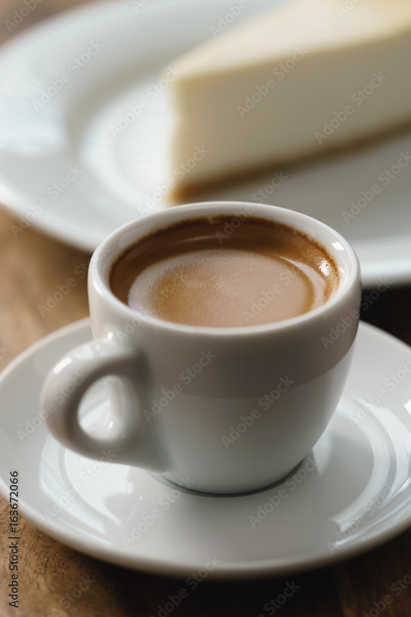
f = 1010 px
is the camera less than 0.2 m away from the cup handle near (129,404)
no
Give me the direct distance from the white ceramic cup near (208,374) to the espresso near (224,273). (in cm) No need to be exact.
roughly 4 cm
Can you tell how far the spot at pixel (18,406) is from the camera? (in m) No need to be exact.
roughly 0.26 m
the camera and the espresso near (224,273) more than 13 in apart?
no
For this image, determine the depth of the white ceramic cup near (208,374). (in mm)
roughly 223 mm
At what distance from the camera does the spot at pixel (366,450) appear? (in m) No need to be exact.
roughly 0.26 m
